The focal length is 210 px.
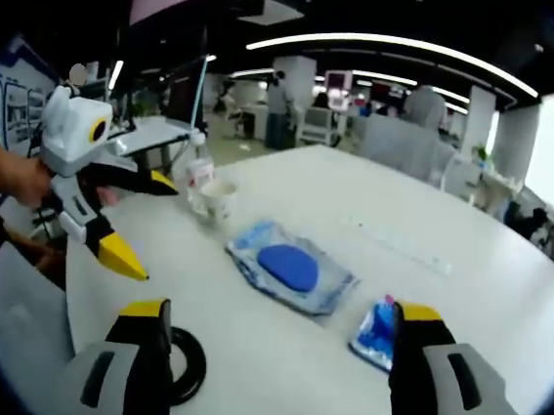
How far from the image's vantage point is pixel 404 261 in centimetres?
34.5

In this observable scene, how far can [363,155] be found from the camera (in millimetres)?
1159

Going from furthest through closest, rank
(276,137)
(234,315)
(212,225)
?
(276,137)
(212,225)
(234,315)

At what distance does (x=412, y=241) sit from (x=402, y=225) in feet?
0.22

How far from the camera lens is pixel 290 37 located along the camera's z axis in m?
3.54

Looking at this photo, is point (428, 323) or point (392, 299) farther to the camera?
point (392, 299)

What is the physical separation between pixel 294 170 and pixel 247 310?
549 millimetres

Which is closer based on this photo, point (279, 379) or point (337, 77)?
point (279, 379)

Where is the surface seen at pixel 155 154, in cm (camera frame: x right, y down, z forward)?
(-125.2, -55.3, 183.6)

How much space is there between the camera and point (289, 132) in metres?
3.53

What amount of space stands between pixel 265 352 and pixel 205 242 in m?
0.23

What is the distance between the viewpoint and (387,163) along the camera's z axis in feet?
3.53

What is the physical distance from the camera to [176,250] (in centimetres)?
34.3

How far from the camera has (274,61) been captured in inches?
176.99

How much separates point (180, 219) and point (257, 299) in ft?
0.87

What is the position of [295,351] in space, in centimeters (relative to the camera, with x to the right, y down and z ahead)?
(2.2, 17.2, 20.5)

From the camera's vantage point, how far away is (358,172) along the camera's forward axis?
0.76m

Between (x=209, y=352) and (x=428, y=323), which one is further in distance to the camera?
(x=209, y=352)

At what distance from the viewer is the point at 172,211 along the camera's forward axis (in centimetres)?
45.3

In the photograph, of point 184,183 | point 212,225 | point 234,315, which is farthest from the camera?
point 184,183

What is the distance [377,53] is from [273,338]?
18.360 ft

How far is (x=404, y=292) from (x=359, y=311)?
3.89 inches

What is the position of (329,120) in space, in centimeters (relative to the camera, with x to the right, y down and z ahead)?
(70.9, -117.8, 256.6)
